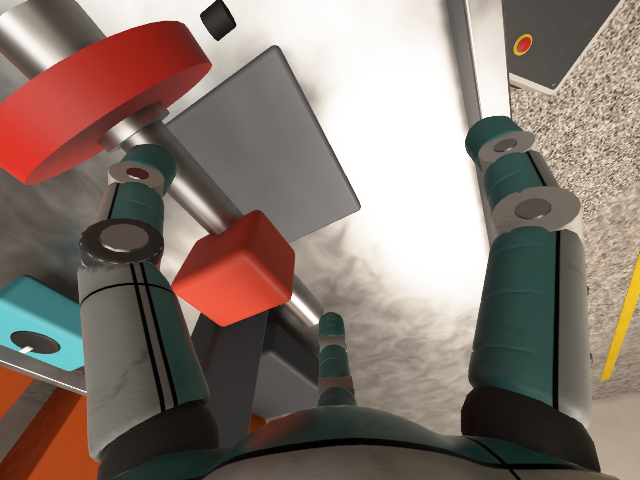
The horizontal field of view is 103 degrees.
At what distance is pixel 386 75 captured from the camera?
245 mm

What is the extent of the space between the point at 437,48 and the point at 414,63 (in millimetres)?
22

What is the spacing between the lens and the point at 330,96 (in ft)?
0.83

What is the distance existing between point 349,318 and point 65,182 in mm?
455

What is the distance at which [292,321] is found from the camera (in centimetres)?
48.2

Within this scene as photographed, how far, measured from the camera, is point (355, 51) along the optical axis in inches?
9.16

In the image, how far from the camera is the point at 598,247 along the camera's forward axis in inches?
59.65

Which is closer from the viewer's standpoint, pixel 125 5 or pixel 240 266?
pixel 240 266

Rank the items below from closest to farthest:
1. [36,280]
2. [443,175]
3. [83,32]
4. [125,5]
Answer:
[83,32] → [125,5] → [443,175] → [36,280]

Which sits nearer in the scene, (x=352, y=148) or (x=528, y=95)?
(x=352, y=148)

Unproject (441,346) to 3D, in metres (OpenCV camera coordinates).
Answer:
(0.264, 0.231, 0.551)

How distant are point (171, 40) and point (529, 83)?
104.0cm

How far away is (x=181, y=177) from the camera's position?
0.13 m

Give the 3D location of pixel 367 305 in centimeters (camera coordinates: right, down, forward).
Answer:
(8.6, 11.8, 45.8)

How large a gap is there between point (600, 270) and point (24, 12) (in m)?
2.48

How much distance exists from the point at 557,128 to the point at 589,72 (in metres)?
0.20

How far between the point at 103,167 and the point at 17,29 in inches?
9.64

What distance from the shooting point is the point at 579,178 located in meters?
1.24

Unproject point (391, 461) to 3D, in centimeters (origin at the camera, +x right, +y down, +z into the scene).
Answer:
(0.7, 2.1, 2.4)

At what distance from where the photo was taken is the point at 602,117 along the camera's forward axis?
106.8 centimetres

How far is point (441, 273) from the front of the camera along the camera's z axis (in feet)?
1.35

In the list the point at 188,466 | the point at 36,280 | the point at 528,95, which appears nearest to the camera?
the point at 188,466

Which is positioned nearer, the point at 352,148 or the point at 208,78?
the point at 208,78
